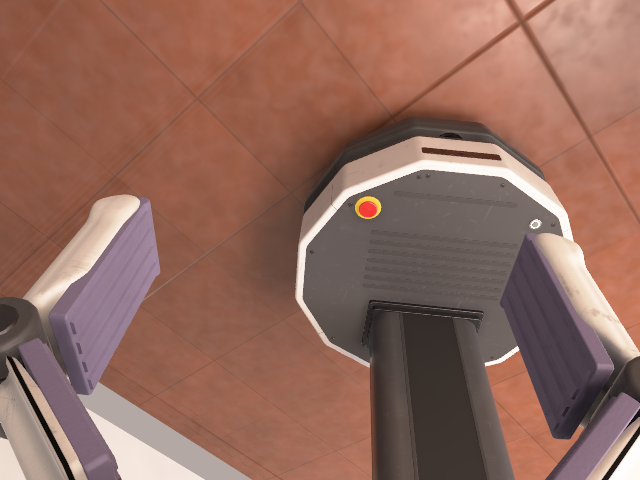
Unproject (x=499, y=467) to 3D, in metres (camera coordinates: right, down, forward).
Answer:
(0.276, 0.350, 0.771)

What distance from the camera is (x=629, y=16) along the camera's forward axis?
93.3 cm

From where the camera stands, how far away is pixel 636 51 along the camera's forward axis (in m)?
0.968

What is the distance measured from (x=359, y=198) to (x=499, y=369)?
0.899 metres

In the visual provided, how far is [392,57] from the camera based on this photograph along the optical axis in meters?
1.004

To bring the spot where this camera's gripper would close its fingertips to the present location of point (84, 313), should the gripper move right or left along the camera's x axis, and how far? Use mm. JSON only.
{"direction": "left", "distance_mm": 50}

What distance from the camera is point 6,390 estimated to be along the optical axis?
8.7cm

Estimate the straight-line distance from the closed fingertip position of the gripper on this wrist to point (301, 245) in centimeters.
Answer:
84.0

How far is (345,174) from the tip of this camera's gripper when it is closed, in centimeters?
82.0

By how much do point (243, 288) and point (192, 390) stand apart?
1.666 ft

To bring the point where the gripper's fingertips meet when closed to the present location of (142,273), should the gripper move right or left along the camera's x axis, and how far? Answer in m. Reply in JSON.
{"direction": "left", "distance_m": 0.049}

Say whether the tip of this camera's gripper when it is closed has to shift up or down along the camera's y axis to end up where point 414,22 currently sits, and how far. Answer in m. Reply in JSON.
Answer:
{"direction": "up", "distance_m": 0.421}

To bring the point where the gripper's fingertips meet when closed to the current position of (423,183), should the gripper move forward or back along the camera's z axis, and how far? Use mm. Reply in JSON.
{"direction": "forward", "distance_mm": 743}

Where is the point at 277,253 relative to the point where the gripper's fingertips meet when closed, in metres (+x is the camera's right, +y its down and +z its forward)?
(-0.115, 0.032, 1.175)

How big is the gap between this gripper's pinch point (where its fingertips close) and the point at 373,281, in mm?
888

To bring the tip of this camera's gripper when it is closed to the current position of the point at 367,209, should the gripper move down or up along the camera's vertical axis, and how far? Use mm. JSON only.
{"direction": "up", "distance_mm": 58}

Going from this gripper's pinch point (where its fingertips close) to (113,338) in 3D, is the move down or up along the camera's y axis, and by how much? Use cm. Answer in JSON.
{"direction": "down", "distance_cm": 2.0}

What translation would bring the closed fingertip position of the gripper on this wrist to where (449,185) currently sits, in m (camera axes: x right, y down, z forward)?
(0.223, -0.098, 0.742)

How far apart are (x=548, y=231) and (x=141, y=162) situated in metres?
0.895

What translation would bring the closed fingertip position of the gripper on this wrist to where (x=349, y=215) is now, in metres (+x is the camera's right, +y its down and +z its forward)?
(0.051, -0.048, 0.791)
